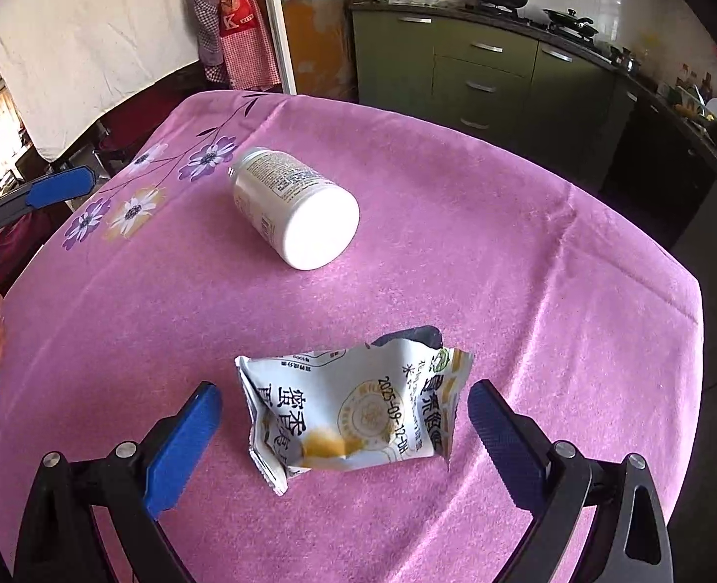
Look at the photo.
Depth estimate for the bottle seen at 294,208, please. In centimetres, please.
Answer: That's 12.7 cm.
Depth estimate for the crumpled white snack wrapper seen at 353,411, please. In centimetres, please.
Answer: That's 8.9 cm.
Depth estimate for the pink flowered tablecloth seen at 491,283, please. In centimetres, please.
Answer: That's 15.2 cm.
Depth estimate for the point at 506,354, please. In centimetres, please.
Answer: That's 13.0 cm.
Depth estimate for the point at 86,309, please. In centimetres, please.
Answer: That's 15.5 cm.
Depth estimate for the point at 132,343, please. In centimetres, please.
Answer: That's 14.0 cm.
